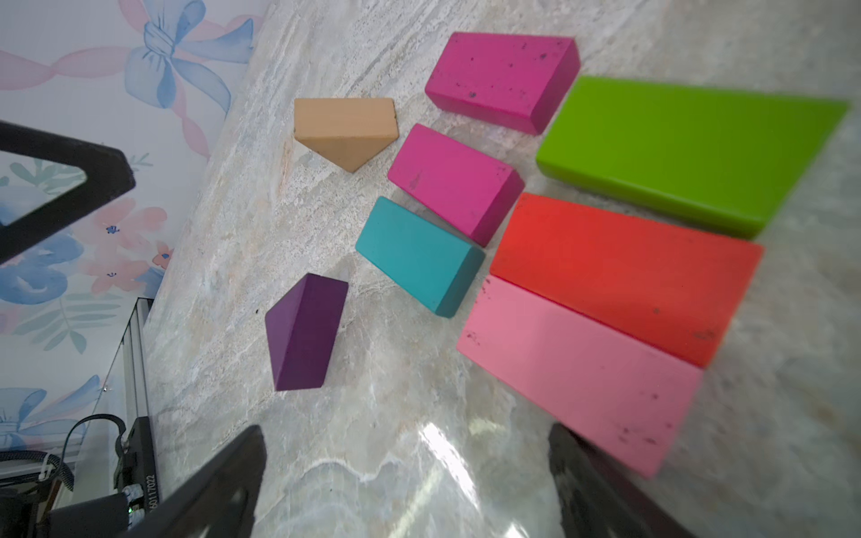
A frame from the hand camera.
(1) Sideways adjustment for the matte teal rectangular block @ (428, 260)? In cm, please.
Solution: right 0.6 cm
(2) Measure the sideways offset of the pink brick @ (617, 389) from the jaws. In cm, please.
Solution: right 5.5 cm
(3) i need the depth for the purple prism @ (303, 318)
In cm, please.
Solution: 15.5 cm
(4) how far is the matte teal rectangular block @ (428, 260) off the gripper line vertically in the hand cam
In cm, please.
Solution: up 3.4 cm
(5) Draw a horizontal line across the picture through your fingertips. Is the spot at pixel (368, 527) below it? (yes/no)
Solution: yes
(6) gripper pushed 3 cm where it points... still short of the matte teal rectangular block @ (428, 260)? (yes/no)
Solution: yes
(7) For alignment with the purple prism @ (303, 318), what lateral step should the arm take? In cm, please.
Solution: left 5.6 cm
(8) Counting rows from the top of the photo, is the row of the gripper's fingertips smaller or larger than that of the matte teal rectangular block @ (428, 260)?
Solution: larger
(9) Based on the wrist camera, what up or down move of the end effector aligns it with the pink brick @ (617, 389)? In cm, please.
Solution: up 2.5 cm
